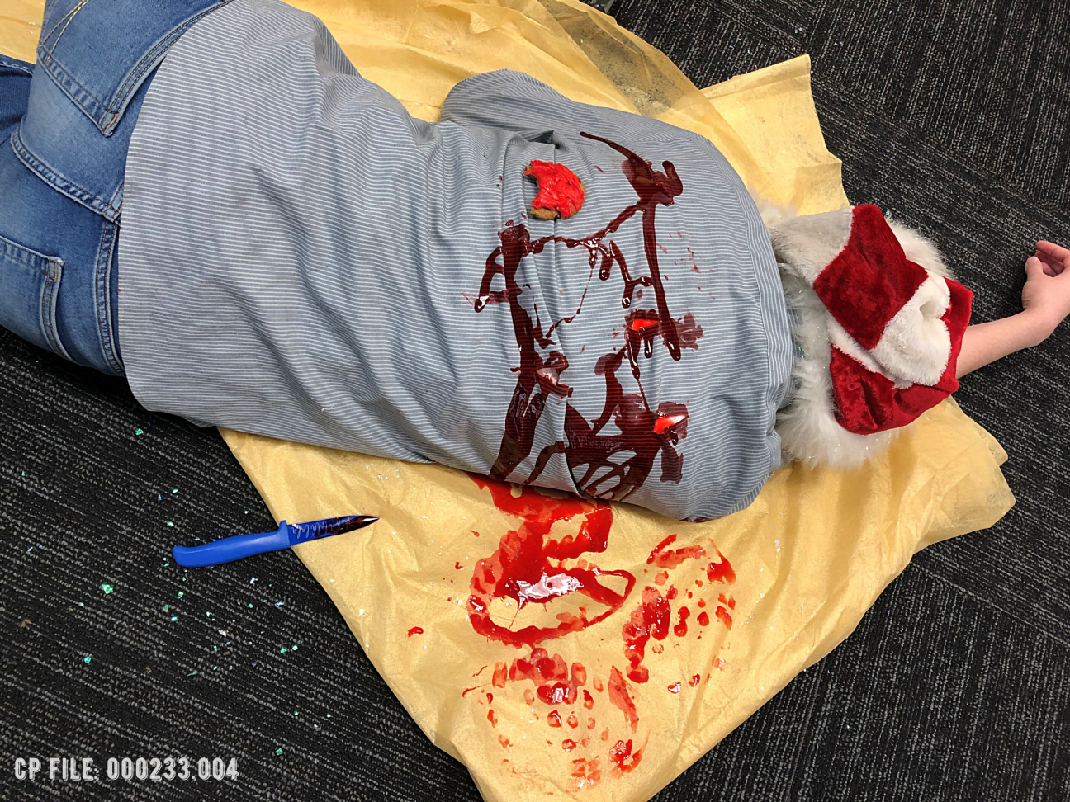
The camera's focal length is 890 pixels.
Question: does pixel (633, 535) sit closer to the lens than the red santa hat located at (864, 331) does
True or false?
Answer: false

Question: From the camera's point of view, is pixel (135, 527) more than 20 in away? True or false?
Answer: true

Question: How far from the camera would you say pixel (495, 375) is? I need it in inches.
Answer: 33.5 in

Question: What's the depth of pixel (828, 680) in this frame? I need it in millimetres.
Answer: 1124 mm

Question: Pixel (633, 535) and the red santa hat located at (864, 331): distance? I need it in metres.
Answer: 0.368 m

